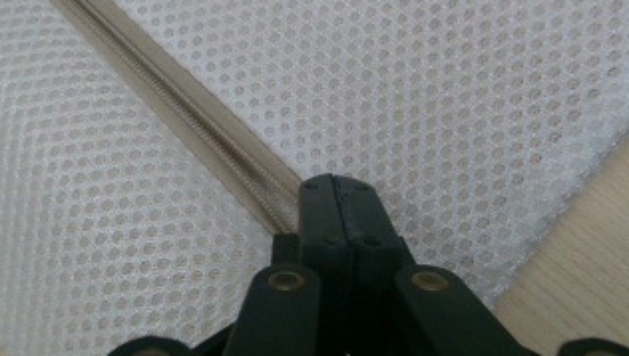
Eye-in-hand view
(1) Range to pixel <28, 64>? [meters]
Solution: 0.124
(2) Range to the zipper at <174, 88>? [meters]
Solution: 0.111
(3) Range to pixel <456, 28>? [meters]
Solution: 0.115
